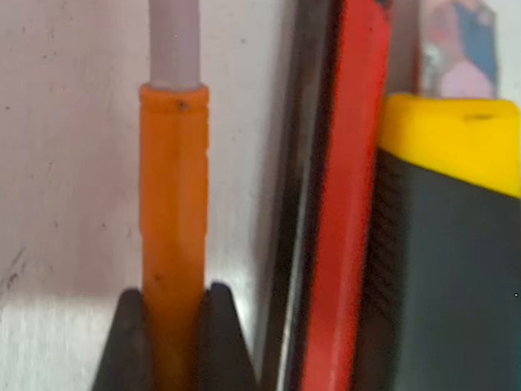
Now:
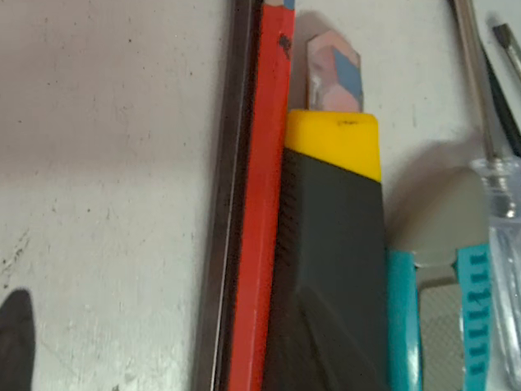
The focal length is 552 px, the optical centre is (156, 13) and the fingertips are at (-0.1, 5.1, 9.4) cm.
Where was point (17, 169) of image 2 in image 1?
[6, 171]
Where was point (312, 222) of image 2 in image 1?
[422, 259]
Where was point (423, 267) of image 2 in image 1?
out of view
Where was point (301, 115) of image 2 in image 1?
[409, 104]
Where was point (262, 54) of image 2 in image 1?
[349, 14]
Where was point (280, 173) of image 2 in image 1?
[373, 184]
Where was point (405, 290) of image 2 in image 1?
out of view
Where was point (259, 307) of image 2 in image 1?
[339, 367]
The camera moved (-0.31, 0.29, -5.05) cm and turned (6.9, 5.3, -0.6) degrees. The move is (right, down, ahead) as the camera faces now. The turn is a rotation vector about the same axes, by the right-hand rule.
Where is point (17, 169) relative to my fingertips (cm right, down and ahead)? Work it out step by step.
In image 1: (6, 171)
Lens distortion: small
Corrected for the turn = (6, 171) rotated by (-6.9, -5.3, 0.6) degrees = (-61, 250)
Parallax in y = 250 - 169 = 81 px
Pixels from centre = 250 - 13 = 237 px
Depth = (focal length × move down - pixels from centre × move ahead) / parallax = (552 × 0.29 - 237 × (-5.05)) / 81 = (160.08 - (-1196.85)) / 81 = 1356.93 / 81 = 16.8 cm
Right of the camera ≈ -4.2 cm
Down from the camera ≈ 4.4 cm
Offset = (right, down, depth) - fingertips = (-4.2, 4.4, 16.8) - (-0.1, 5.1, 9.4) = (-4.1, -0.7, 7.4) cm
Between the fingers? no
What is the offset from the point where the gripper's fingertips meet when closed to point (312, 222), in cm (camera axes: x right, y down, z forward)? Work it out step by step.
In image 1: (422, 259)
Lens distortion: small
Corrected for the turn = (422, 259) rotated by (-6.9, -5.3, 0.6) degrees = (373, 334)
Parallax in y = 334 - 222 = 112 px
Pixels from centre = 334 - 13 = 321 px
Depth = (focal length × move down - pixels from centre × move ahead) / parallax = (552 × 0.29 - 321 × (-5.05)) / 112 = (160.08 - (-1621.05)) / 112 = 1781.13 / 112 = 15.9 cm
Right of the camera ≈ 4.5 cm
Down from the camera ≈ 5.6 cm
Offset = (right, down, depth) - fingertips = (4.5, 5.6, 15.9) - (-0.1, 5.1, 9.4) = (4.6, 0.5, 6.5) cm
Between the fingers? no
